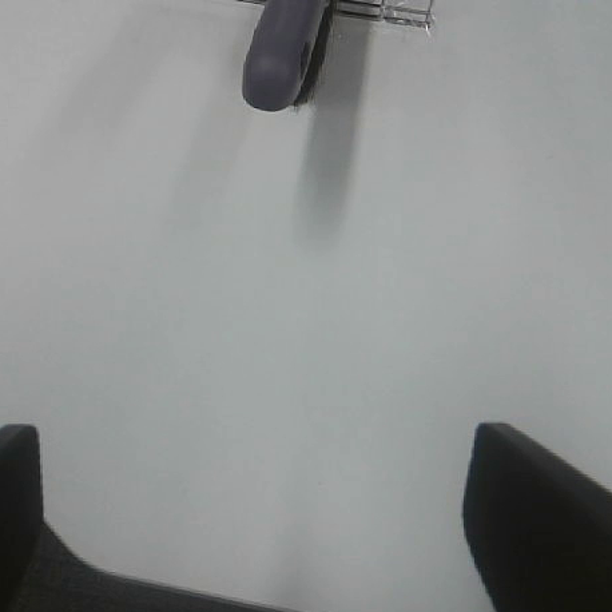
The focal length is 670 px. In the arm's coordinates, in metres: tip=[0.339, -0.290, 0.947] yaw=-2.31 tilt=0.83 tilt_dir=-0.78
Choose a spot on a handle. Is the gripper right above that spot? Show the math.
Handle: pixel (285, 34)
Spot straight below the gripper: (225, 572)
Error right in the image ≈ 0.023 m
Error up in the image ≈ 0.224 m
Image right, in the arm's axes = (cos(yaw), sin(yaw)) = (cos(-2.31), sin(-2.31)) = (-0.674, -0.739)
Image up, in the arm's axes = (-sin(yaw), cos(yaw)) = (0.739, -0.674)
Move = error right × image right + error up × image up = 0.023 × (-0.674, -0.739) + 0.224 × (0.739, -0.674) = (0.150, -0.168) m
New position = tip + move = (0.339, -0.290) + (0.150, -0.168) = (0.489, -0.458) m
Distance to move = √(0.150² + (-0.168)²) = 0.225 m
Lined up (within 0.02 m)? 0.225 ≥ 0.02, so no
